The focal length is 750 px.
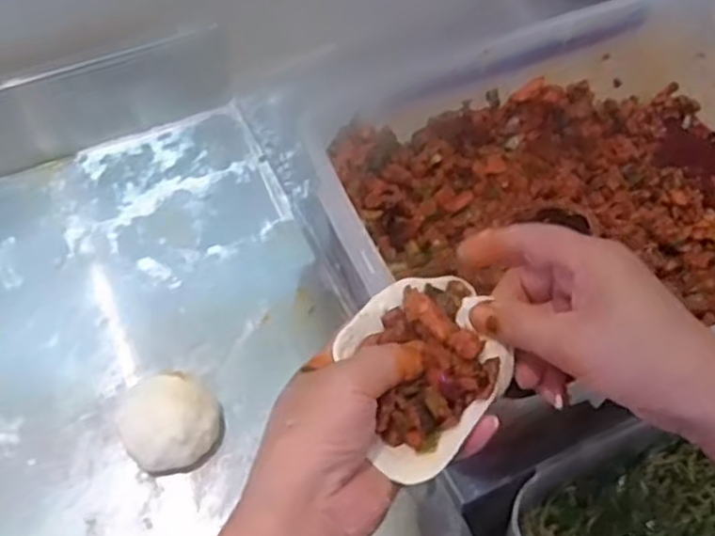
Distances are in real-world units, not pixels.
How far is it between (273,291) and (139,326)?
0.383ft

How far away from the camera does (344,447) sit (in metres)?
0.32

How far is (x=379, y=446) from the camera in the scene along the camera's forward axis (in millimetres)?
356

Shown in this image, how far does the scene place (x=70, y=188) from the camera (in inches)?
28.25

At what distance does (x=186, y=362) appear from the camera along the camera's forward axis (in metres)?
0.61

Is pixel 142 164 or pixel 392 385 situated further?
pixel 142 164

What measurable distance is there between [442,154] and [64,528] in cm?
41.0

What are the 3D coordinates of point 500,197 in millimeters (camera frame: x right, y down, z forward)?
(118, -58, 615)

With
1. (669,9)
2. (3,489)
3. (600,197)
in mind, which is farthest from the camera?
(669,9)

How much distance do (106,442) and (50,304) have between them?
0.14m

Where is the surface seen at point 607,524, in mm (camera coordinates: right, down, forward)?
(167, 171, 498)

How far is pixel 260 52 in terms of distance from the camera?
0.85m

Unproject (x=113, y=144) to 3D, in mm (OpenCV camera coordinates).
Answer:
(-247, -125, 754)

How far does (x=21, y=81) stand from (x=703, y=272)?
62.6 centimetres

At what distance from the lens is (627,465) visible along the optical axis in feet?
1.79

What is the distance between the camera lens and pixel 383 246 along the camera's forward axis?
1.706ft

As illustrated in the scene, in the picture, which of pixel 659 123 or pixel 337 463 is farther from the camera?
pixel 659 123

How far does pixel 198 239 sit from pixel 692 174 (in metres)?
0.46

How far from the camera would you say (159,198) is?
0.71 m

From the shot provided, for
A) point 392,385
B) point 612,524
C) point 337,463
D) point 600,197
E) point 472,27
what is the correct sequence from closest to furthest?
point 337,463 → point 392,385 → point 612,524 → point 600,197 → point 472,27

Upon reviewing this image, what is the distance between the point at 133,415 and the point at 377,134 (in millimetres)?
287

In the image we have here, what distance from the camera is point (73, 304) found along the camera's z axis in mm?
646

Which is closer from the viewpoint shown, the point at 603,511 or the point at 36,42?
the point at 603,511
